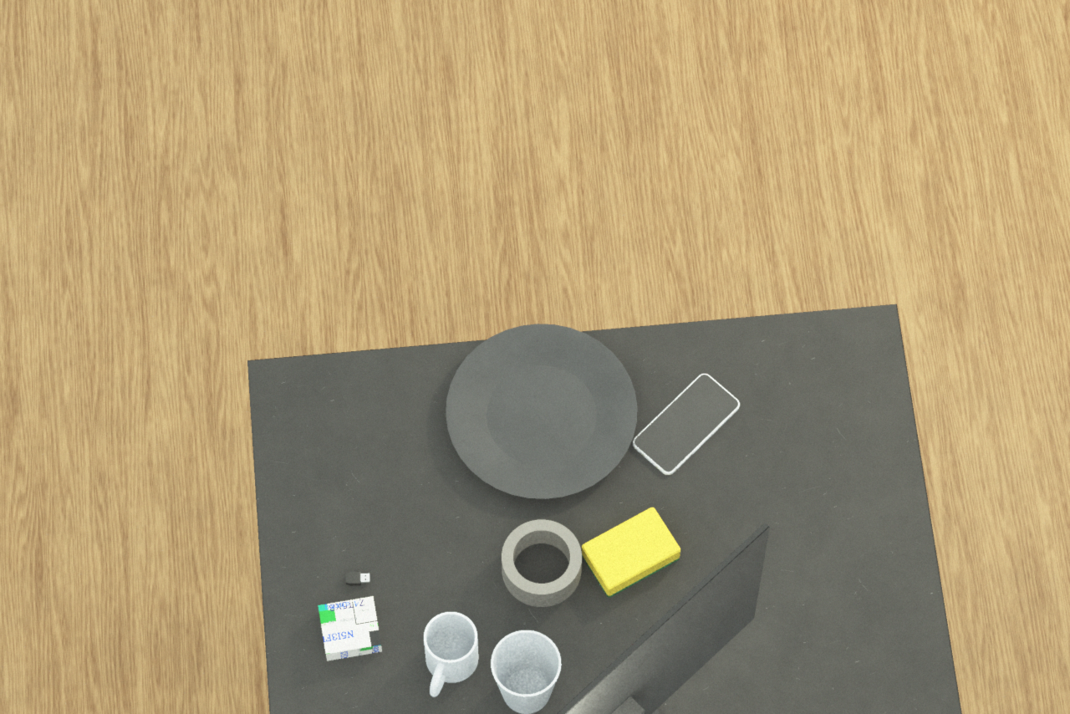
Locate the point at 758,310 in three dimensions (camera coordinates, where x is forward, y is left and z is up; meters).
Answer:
(5.301, -0.371, 0.077)

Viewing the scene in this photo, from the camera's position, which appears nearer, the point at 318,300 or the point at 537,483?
the point at 537,483

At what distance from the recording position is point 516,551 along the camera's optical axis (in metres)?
4.269

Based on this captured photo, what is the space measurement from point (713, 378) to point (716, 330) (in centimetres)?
7.3

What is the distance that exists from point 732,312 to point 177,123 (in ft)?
3.295

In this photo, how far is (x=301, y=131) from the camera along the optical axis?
5.445 meters

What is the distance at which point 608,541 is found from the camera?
4.265 metres

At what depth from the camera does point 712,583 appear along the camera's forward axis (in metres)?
3.828

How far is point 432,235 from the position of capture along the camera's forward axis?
211.06 inches

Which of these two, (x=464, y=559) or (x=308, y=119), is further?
(x=308, y=119)

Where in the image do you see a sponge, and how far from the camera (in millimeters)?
(630,552), 4258 millimeters

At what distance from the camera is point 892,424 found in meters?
4.373

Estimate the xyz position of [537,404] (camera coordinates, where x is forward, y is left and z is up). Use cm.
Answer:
(438.3, -0.3, -6.5)

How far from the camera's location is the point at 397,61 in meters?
5.503

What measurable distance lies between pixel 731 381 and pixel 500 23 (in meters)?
1.329

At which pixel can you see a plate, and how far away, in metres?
[541,410], 4.378 metres

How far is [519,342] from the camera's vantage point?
4410 mm

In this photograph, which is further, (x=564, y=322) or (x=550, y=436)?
(x=564, y=322)

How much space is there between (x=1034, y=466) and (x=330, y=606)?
56.95 inches
